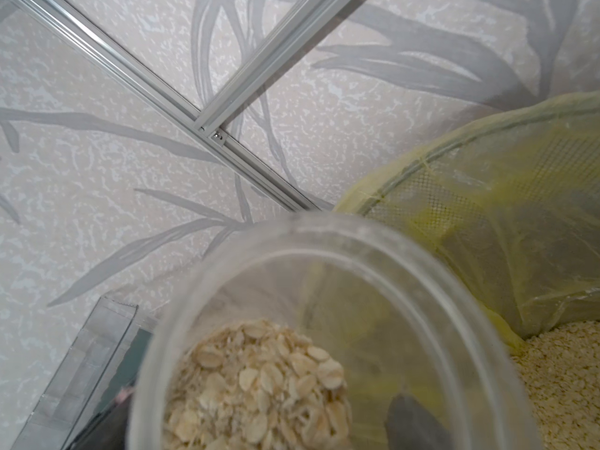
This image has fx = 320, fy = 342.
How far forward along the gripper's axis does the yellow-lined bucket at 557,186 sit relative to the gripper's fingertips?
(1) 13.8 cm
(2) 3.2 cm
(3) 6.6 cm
1
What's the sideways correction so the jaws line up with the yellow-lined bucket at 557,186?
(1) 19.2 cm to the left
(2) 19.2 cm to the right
2
